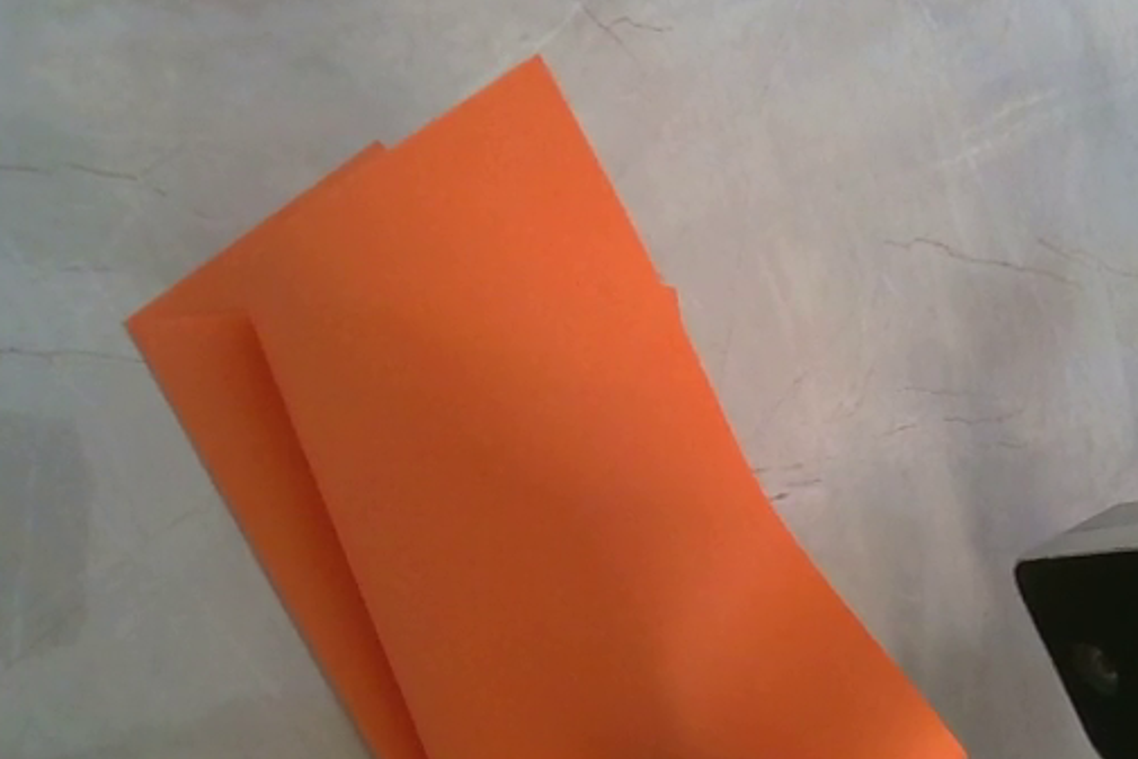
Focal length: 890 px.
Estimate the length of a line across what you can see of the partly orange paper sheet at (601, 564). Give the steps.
True size ~ 5.5 cm
Edge pixels: (354, 715), (751, 474)
Size in pixels = sqrt((751 - 354)**2 + (715 - 474)**2) = 464 px
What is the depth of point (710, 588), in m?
0.106
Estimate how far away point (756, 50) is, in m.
0.130
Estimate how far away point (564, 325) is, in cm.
9.6
